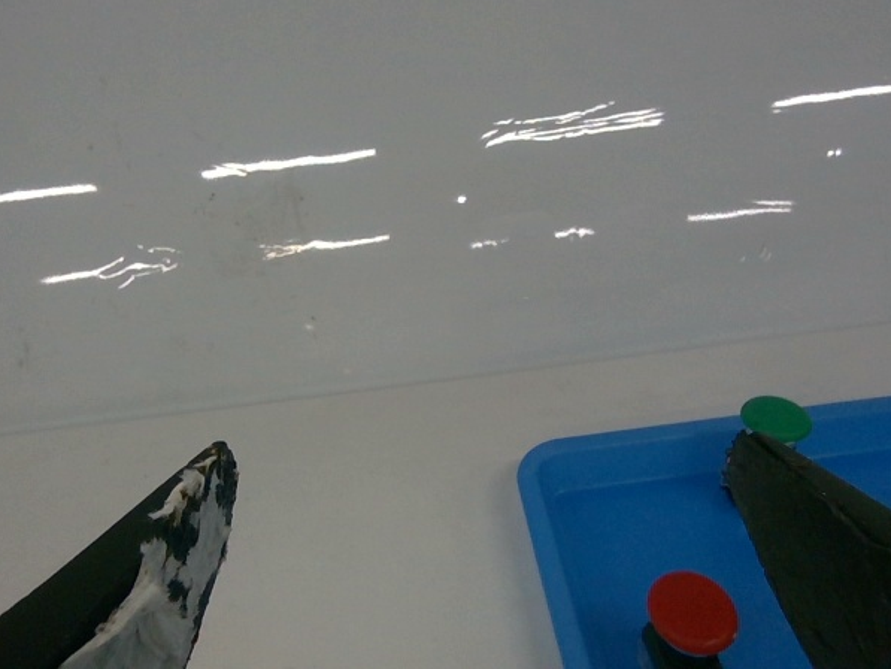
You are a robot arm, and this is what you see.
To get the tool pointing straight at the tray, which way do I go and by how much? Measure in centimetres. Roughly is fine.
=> Right 12 cm; down 24 cm.
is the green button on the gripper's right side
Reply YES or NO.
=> YES.
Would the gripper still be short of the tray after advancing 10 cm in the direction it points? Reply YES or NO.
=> YES.
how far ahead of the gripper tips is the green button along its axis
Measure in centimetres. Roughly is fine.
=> Approx. 21 cm.
